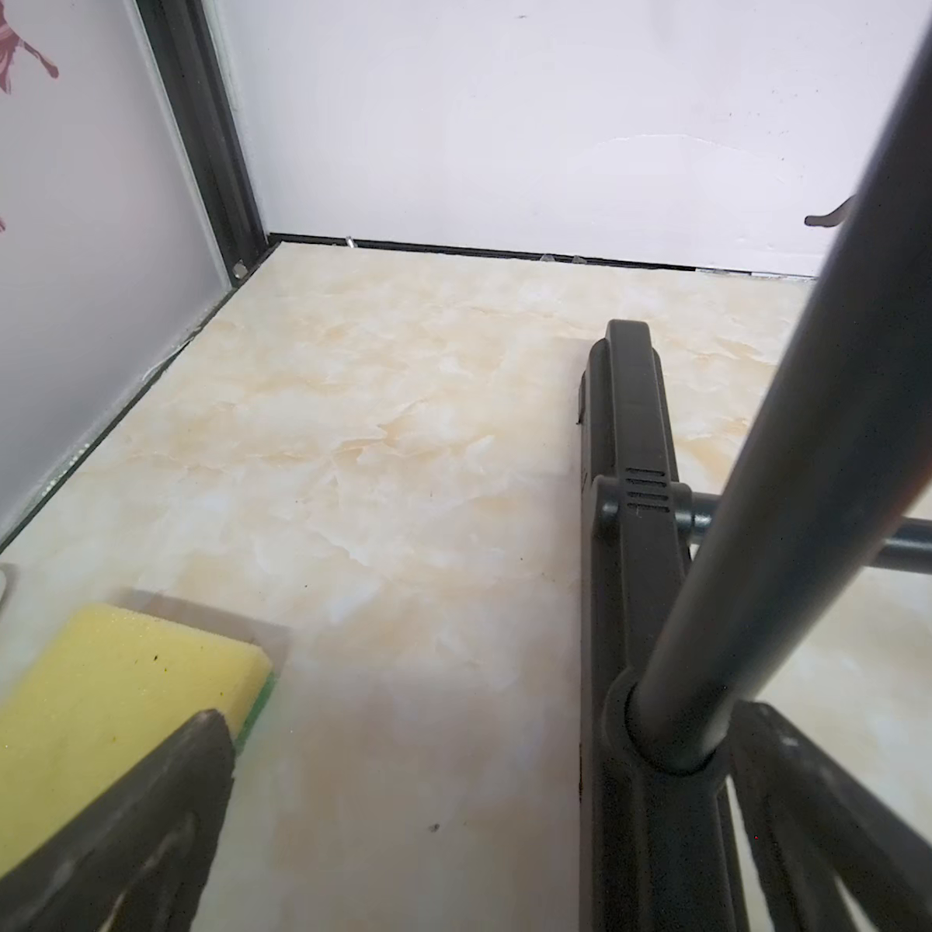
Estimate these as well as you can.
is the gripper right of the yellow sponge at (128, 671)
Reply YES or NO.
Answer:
YES.
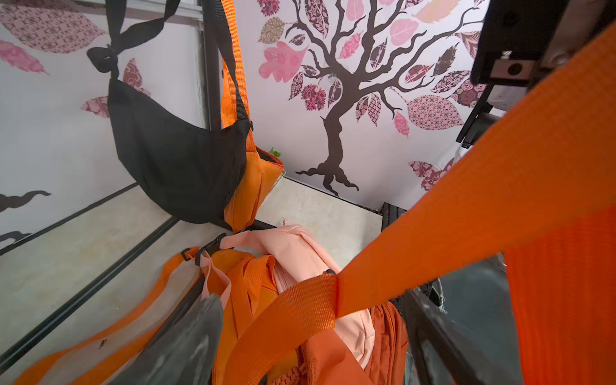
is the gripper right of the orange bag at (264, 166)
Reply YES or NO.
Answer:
YES.
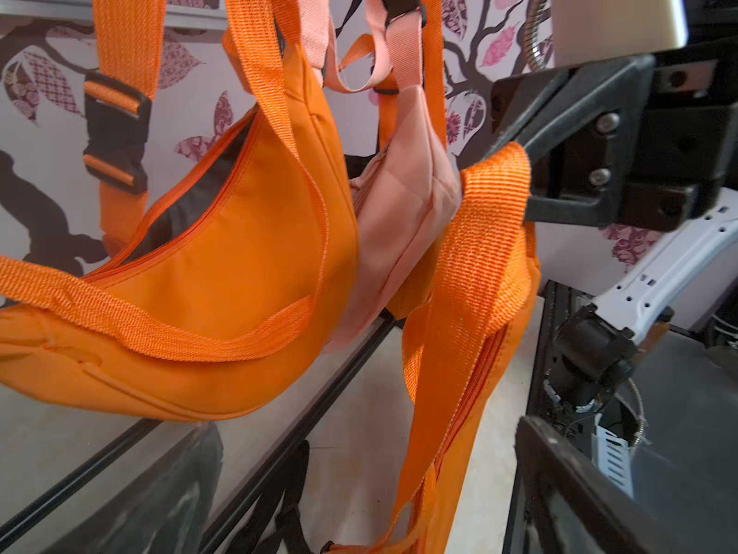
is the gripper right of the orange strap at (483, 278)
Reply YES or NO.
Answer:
NO.
